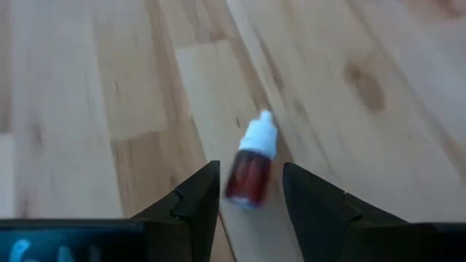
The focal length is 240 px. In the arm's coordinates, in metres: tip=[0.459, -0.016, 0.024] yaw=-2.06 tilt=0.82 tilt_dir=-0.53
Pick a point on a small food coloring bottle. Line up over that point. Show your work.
Small food coloring bottle: pixel (250, 171)
Spot straight below the gripper: (256, 174)
Gap right in the image ≈ -0.004 m
Gap up in the image ≈ 0.000 m
Image right, in the arm's axes = (cos(yaw), sin(yaw)) = (cos(-2.06), sin(-2.06)) = (-0.470, -0.883)
Image up, in the arm's axes = (-sin(yaw), cos(yaw)) = (0.883, -0.470)
Move = gap right × image right + gap up × image up = -0.004 × (-0.470, -0.883) + 0.000 × (0.883, -0.470) = (0.002, 0.004) m
Target = tip + move = (0.459, -0.016) + (0.002, 0.004) = (0.461, -0.012) m
Length of the move = √(0.002² + 0.004²) = 0.004 m
Lined up before moving (within 0.02 m)? 0.004 < 0.02, so yes
